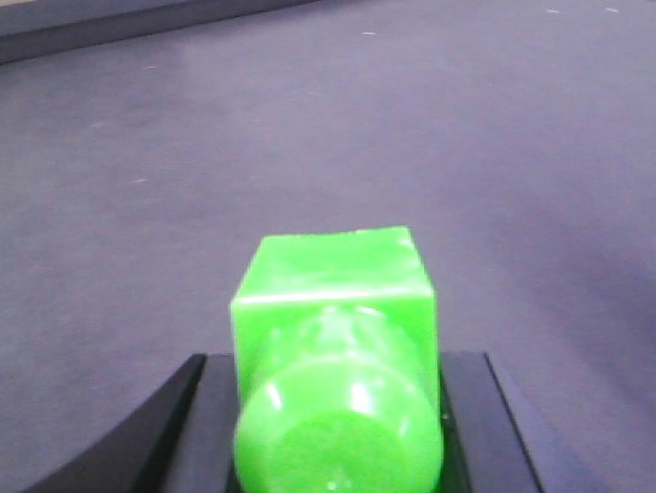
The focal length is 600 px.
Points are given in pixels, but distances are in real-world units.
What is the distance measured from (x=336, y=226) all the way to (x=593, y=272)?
264mm

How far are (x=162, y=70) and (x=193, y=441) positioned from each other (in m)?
0.816

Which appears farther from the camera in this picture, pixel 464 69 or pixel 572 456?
pixel 464 69

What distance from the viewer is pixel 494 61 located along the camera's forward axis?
0.865 metres

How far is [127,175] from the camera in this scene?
0.689m

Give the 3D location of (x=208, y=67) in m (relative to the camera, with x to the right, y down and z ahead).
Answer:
(-0.169, -0.255, 0.840)

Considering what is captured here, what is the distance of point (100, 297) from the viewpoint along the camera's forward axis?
1.879 feet

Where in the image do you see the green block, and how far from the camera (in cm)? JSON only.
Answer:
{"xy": [331, 277], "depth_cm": 10.2}

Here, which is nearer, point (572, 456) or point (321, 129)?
point (572, 456)

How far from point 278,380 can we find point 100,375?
47.9 centimetres

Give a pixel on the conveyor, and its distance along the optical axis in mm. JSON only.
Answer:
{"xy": [543, 141], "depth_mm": 742}

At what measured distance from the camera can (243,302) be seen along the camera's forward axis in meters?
0.096

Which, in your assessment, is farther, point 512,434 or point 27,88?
point 27,88

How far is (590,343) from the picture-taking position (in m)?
0.540

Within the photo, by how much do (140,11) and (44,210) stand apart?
331 millimetres

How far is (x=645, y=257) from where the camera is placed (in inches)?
24.03

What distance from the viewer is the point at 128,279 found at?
0.588m

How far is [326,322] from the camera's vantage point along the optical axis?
0.308 ft

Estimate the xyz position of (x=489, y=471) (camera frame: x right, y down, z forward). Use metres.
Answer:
(0.022, 0.030, 0.081)
